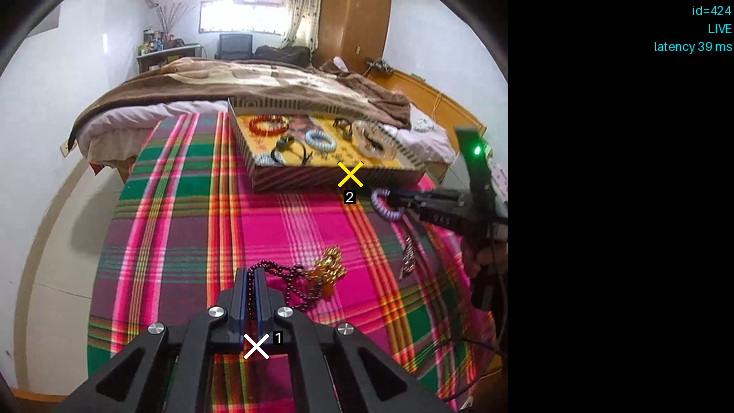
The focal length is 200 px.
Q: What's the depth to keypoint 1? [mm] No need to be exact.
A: 111
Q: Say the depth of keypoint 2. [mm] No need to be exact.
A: 205
